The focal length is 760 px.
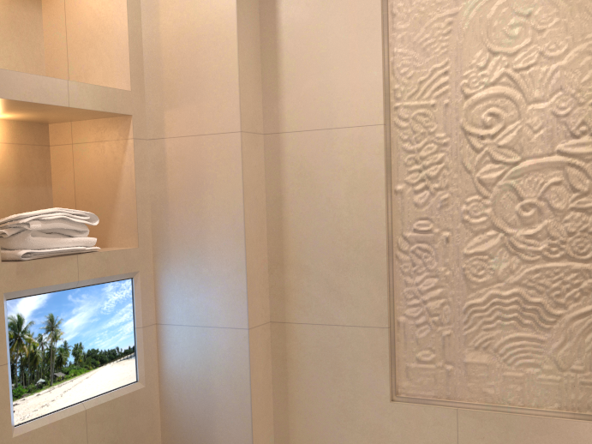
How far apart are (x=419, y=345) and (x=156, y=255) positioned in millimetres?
938

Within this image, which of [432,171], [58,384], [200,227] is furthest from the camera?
[200,227]

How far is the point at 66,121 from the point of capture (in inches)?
104

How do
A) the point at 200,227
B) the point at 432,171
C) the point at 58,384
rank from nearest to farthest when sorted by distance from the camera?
the point at 58,384 < the point at 432,171 < the point at 200,227

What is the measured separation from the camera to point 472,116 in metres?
2.31

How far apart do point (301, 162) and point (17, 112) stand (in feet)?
2.99

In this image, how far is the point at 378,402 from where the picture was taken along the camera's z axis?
96.1 inches

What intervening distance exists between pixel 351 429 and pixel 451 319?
50 cm

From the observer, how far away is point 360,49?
2.42 metres

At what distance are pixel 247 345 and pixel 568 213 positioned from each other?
1057mm

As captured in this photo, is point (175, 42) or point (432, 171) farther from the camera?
point (175, 42)

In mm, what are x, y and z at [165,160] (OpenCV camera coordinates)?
(-443, -208, 2577)

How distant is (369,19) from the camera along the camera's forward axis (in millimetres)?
2403

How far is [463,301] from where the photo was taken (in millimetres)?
2339

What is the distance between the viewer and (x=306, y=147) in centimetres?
251

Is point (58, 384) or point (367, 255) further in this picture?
point (367, 255)

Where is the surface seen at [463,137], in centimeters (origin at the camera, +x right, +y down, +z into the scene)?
(50, -25, 232)

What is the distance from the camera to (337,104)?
8.08 feet

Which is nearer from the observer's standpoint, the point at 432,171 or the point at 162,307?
the point at 432,171

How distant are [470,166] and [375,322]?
1.86 feet

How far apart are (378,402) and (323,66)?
1.09 metres

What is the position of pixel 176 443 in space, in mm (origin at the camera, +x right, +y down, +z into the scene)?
(-417, 776, 2611)

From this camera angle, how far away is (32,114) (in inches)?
94.4
